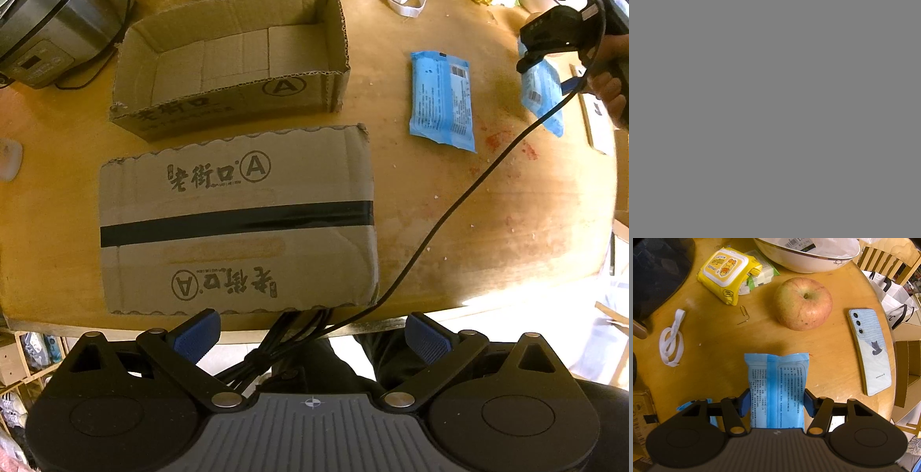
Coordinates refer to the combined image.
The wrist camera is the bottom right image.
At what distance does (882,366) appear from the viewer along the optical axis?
0.626 feet

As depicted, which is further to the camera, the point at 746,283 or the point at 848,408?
the point at 746,283

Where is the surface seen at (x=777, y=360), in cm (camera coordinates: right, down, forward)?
(0.1, 0.0, 14.2)

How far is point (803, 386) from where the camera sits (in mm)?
133

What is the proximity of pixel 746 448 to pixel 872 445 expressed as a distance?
0.054 m

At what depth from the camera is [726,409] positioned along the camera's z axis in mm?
76

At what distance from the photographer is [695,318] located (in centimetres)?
20.5

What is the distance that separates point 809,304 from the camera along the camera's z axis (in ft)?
0.453

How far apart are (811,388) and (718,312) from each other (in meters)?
0.199

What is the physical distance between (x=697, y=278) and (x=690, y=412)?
253mm

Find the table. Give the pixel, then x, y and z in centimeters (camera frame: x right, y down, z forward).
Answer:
(822, 349), at (7.2, -1.7, 20.3)

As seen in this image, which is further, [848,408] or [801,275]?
[801,275]

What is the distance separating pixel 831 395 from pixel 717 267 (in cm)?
28.3

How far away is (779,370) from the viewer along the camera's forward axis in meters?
0.138

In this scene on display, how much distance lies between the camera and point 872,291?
0.719 ft

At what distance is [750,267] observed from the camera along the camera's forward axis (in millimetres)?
159

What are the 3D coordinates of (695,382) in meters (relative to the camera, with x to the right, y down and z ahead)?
(-0.136, 0.037, 0.194)

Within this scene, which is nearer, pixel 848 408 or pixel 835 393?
pixel 848 408
